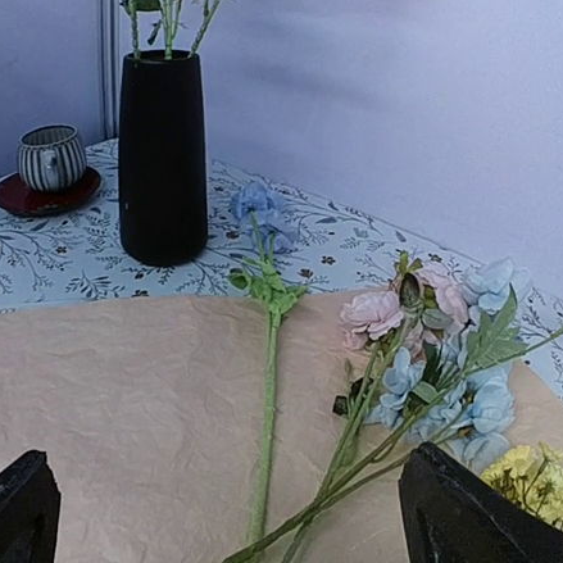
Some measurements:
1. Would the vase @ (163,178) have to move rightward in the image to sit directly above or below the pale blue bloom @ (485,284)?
yes
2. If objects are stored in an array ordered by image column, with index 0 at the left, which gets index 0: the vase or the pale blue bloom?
the vase
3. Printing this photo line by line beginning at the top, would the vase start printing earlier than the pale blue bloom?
yes
